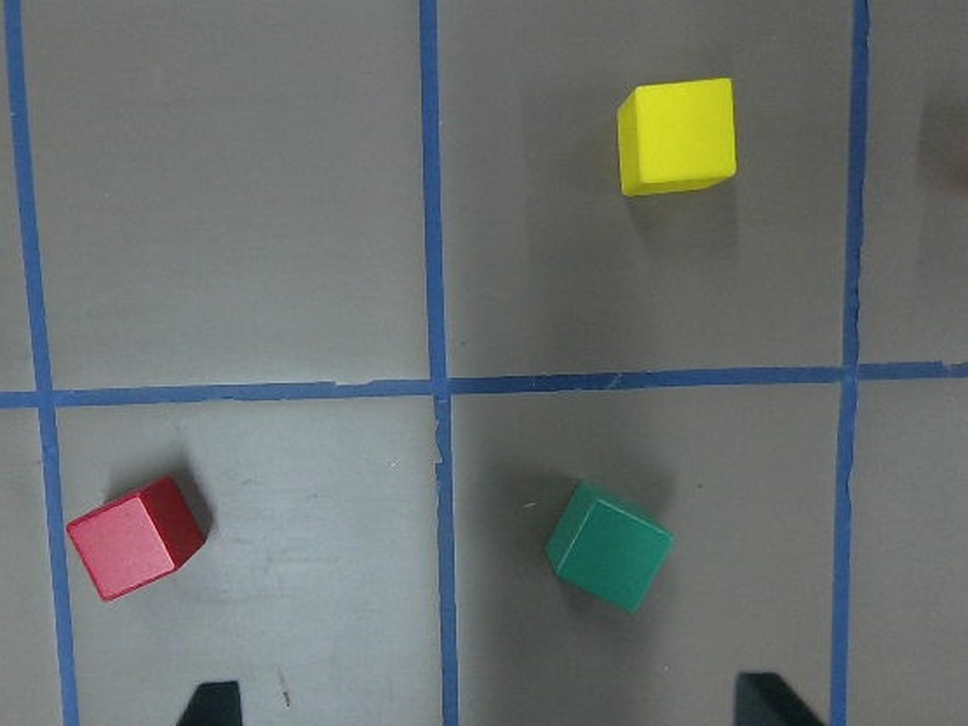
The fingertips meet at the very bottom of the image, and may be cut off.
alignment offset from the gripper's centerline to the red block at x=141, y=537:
16.7 cm left / 4.7 cm down
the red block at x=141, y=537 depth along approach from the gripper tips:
28.0 cm
